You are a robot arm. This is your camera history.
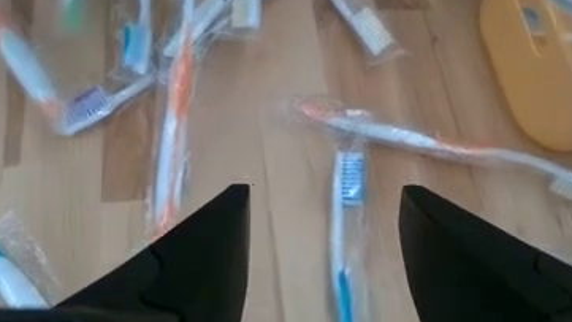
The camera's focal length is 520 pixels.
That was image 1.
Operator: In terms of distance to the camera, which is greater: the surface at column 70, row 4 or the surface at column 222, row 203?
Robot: surface at column 70, row 4
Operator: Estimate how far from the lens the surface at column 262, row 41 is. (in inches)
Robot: 12.6
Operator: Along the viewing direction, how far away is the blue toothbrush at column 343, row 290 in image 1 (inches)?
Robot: 10.6
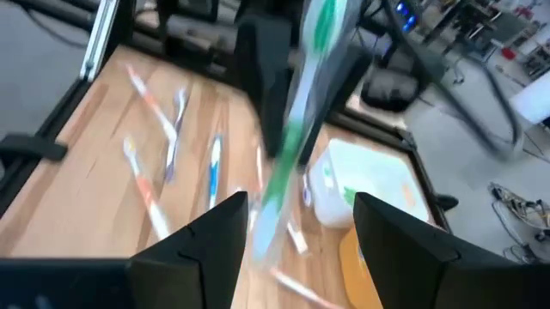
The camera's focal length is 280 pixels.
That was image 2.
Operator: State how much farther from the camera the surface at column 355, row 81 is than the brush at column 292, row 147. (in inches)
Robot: 1.5
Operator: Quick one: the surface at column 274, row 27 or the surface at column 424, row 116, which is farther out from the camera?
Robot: surface at column 424, row 116
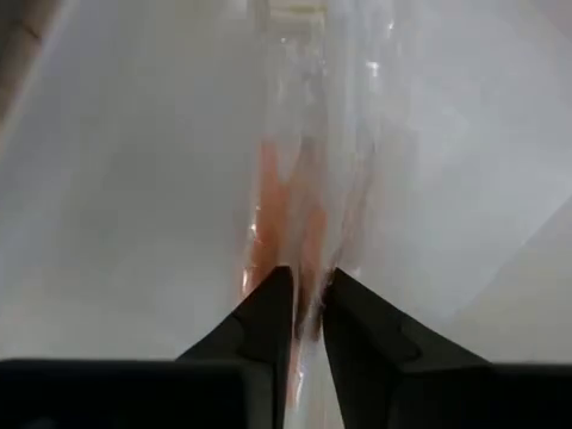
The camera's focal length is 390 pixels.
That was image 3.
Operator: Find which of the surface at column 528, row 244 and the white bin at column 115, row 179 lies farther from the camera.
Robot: surface at column 528, row 244
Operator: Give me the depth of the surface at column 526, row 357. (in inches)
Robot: 6.0
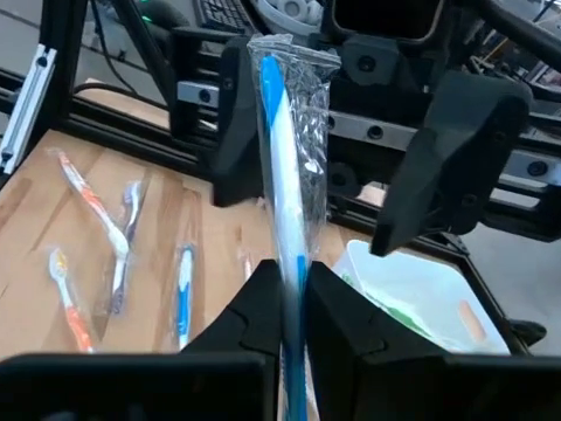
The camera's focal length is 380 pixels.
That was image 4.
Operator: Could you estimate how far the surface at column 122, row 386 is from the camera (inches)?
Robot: 1.4
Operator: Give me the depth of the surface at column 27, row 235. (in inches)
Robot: 13.9
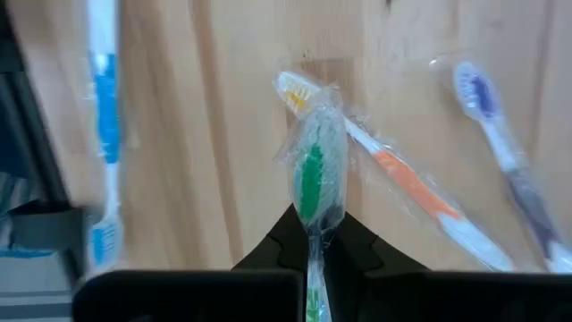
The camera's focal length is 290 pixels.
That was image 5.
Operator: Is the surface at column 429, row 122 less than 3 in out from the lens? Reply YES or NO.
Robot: NO.
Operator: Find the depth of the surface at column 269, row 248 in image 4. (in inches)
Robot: 20.1
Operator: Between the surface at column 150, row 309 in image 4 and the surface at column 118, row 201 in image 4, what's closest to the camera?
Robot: surface at column 150, row 309 in image 4
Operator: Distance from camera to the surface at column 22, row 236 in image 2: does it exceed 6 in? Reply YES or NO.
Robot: YES.
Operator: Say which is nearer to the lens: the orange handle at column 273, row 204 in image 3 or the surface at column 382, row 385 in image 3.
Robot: surface at column 382, row 385 in image 3
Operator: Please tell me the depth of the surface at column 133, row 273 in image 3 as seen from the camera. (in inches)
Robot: 4.8
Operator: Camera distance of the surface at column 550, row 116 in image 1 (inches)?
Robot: 11.1
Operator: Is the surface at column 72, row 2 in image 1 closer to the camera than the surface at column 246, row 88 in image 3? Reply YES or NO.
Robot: NO.
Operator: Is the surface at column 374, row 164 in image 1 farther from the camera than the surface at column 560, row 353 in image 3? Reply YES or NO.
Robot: YES.
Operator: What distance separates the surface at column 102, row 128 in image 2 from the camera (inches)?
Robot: 15.5
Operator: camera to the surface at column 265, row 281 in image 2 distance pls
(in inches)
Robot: 14.6
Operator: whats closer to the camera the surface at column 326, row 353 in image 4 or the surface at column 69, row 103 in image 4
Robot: surface at column 326, row 353 in image 4
